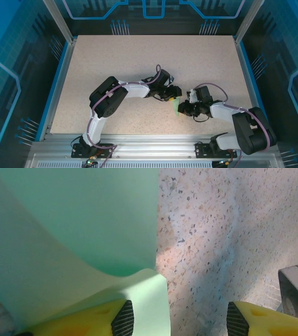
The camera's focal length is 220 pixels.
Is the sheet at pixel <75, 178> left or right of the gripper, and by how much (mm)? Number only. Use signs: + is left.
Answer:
33
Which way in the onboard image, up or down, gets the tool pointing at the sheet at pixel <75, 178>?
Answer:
up
